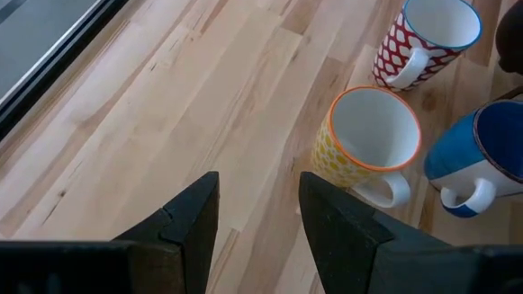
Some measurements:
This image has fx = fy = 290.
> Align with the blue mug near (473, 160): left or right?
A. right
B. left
A.
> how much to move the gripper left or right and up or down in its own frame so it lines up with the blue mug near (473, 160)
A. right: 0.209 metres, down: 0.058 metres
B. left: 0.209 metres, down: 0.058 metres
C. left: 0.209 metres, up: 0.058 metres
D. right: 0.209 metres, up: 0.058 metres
A.
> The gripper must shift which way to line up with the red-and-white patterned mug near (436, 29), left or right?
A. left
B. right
B.
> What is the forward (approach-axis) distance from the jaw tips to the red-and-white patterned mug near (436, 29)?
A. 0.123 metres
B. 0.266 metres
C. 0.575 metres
B.
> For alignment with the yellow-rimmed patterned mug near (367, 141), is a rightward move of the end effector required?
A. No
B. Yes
B.
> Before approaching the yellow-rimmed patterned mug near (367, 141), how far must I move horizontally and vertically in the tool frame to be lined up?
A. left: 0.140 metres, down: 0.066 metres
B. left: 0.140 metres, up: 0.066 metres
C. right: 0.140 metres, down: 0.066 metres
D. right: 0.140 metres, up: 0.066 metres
C.
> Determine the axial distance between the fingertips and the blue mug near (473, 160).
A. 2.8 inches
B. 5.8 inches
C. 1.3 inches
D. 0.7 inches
B.
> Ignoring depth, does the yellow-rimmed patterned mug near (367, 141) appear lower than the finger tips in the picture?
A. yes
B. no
B.
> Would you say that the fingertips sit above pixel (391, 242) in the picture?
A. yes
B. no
A.
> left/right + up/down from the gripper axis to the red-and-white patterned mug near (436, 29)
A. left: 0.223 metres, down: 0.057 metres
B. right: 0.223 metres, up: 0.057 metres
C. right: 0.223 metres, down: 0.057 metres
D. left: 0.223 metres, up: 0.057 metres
B.
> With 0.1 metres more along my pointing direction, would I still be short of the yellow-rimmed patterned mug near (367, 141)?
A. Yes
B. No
A.
